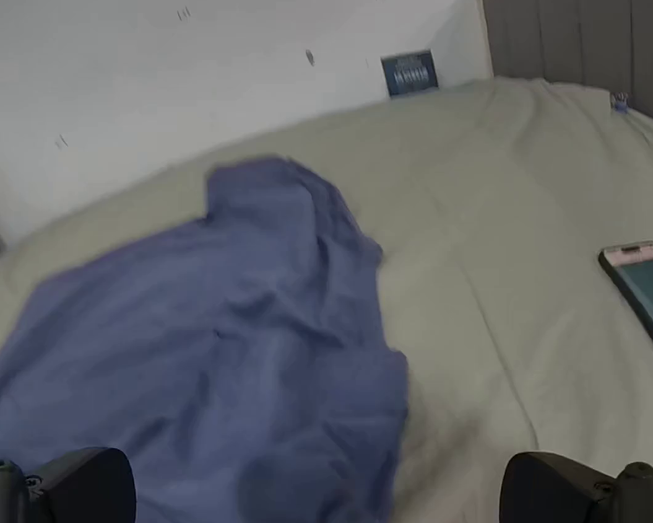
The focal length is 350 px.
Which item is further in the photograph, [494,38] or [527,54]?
[494,38]

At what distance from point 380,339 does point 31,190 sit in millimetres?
1609

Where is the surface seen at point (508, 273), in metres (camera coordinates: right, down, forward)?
(0.161, 0.008, 0.285)

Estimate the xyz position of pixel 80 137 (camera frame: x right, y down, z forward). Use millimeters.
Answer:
(-914, -485, 1064)

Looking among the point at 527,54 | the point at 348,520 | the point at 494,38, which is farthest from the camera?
the point at 494,38

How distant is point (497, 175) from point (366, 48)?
84.7cm

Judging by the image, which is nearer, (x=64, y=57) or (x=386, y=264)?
(x=386, y=264)

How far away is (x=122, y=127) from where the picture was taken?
42.23 inches

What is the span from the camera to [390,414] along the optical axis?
209 mm

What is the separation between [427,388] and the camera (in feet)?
0.729

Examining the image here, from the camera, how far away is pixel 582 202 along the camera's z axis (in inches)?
13.00

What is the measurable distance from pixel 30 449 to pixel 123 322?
0.611 ft

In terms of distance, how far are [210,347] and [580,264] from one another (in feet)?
1.134

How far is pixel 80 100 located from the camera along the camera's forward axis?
0.989 metres

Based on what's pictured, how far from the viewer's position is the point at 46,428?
0.256m

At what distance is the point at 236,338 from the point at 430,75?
113.9 cm

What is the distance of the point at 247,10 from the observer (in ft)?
3.021

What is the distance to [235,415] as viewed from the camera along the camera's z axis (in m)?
0.225

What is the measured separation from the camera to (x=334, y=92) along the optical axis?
1095mm

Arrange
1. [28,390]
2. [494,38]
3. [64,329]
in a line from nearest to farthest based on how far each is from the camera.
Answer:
[28,390] < [64,329] < [494,38]

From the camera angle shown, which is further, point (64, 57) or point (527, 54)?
point (64, 57)

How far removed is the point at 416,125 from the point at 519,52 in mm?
477

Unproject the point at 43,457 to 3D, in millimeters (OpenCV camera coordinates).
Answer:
(-271, 181, 225)
